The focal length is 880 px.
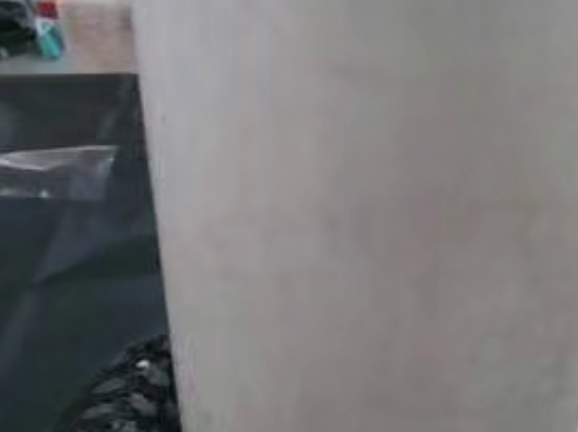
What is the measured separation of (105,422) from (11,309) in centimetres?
36.8

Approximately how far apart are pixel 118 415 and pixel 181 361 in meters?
0.010

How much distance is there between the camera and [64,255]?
471 millimetres

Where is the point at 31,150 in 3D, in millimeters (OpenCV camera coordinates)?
(-164, -41, 613)

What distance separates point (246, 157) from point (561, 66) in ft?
0.071

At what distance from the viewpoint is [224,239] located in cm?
6.2

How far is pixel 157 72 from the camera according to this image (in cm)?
6.4

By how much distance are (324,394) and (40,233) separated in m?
0.454

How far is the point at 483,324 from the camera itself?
0.060 meters

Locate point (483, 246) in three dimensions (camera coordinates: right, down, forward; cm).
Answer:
(1.3, 0.2, 5.8)

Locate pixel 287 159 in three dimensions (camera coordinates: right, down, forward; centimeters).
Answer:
(0.0, -0.4, 5.8)

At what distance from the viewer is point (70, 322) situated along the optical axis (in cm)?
41.2

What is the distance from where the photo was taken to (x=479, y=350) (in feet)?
0.197

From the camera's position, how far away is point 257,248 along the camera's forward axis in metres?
0.060

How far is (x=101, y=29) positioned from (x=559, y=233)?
1.044 m

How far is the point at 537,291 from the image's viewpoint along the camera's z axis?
6.1cm

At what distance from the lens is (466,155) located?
0.183 feet
